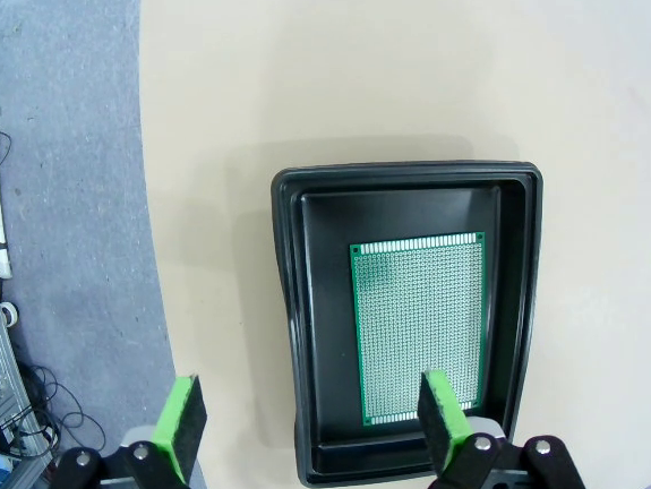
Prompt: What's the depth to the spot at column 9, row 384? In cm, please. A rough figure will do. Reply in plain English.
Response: 97 centimeters or so.

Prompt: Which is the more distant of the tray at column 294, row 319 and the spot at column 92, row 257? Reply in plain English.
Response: Looks like the spot at column 92, row 257.

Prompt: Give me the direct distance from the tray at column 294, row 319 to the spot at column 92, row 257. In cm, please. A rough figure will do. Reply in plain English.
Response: Estimated: 106 centimeters.

